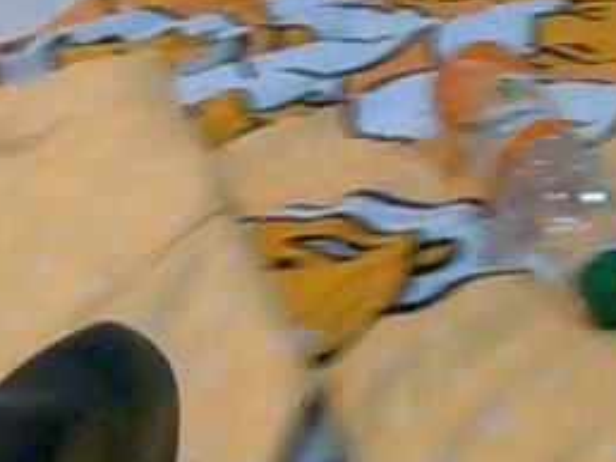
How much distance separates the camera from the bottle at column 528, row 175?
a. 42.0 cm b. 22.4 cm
a
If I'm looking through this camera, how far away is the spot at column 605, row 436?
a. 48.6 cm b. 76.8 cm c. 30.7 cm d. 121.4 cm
c
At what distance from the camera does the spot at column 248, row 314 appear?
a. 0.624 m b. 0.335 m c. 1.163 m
b
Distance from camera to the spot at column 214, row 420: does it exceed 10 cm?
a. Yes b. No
a
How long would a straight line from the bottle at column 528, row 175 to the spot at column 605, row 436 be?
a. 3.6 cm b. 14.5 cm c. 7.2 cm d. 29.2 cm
b
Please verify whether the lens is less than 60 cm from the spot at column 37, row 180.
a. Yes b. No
a
